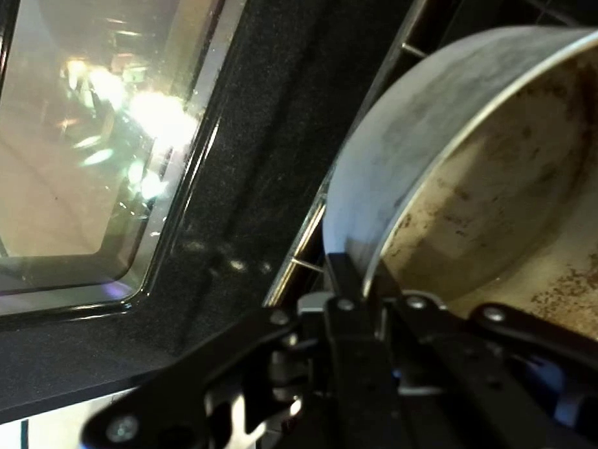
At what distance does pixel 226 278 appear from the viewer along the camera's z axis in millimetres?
448

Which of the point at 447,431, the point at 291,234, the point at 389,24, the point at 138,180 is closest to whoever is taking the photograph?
the point at 447,431

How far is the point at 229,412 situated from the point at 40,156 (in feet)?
0.907

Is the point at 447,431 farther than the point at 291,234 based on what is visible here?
No

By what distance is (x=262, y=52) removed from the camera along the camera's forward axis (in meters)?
0.331

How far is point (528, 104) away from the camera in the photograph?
0.659ft

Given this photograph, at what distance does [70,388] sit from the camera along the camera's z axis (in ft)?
1.256

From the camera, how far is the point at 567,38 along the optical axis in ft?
0.414

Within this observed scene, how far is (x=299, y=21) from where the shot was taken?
0.338 m

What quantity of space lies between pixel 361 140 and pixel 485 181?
0.266 feet

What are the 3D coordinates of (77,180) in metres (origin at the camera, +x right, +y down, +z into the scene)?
(-0.167, -0.033, 0.349)

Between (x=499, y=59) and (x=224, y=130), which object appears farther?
(x=224, y=130)

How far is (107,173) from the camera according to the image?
1.180 feet

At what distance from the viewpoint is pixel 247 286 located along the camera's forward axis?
18.78 inches

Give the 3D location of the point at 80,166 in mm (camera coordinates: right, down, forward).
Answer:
(-161, -43, 341)

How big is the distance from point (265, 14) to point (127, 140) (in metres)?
0.135

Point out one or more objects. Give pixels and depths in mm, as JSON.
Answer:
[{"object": "oven rack", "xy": [310, 226], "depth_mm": 248}, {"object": "metal pot", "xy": [525, 184], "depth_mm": 224}, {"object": "lowered oven door", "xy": [260, 157], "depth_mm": 388}]

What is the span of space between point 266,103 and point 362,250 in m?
0.237
